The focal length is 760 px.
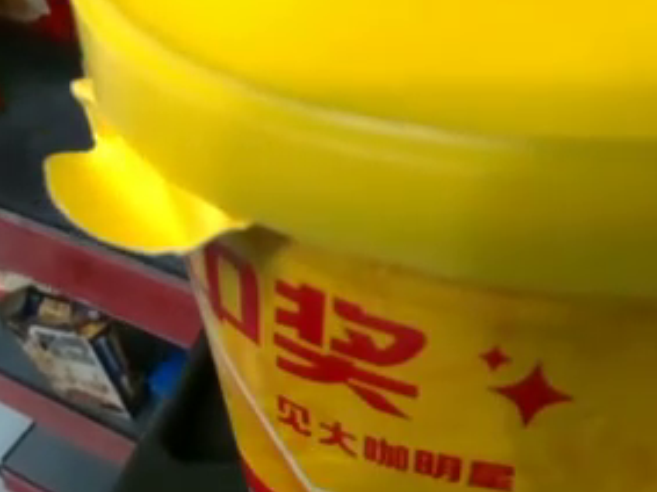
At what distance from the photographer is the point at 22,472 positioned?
127.8cm

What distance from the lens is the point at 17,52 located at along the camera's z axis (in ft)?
2.205

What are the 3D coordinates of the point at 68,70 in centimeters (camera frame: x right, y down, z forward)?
(-21.1, -14.4, 64.5)

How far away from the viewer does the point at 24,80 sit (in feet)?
2.128

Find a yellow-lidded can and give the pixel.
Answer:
(565,70)

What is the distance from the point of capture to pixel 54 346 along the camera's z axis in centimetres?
80.7

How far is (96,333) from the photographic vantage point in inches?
30.22

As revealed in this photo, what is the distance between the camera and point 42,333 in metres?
0.794

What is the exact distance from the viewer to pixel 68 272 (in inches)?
20.92

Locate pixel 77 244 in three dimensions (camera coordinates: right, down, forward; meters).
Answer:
(-0.161, -0.001, 0.511)

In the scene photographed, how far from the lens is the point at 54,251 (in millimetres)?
529
